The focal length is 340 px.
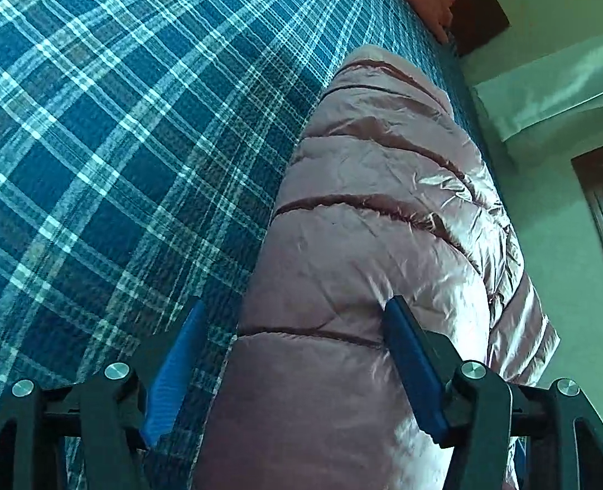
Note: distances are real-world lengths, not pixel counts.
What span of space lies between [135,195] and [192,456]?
0.125 meters

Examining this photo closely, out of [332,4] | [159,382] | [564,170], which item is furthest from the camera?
[564,170]

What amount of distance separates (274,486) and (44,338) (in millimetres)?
97

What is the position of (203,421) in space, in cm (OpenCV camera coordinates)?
(-4.6, 8.5, 14.6)

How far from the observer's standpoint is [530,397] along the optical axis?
0.235ft

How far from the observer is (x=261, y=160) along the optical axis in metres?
0.219

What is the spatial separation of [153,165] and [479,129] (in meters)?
1.202

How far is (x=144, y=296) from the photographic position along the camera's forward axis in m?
0.140

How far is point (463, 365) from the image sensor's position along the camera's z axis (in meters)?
0.077

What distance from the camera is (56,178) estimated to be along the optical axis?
0.382 ft

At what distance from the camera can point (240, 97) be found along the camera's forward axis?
0.716 ft

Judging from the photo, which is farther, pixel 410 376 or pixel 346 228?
pixel 346 228

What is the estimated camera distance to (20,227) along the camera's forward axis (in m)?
0.102

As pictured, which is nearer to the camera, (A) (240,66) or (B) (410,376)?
(B) (410,376)

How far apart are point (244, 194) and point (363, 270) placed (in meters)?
0.100

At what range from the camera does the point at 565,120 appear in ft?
2.579

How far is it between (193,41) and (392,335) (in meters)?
0.211

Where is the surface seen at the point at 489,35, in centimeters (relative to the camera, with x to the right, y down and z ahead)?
(100.8, -108.6, 139.8)

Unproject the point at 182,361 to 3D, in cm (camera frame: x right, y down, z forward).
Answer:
(-3.4, 3.4, 9.3)

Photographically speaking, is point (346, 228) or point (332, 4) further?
point (332, 4)

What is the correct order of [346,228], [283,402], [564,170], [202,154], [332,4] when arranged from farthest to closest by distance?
[564,170] → [332,4] → [202,154] → [346,228] → [283,402]

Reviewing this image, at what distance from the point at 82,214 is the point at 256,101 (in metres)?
0.151

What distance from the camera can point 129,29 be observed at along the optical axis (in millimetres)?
155
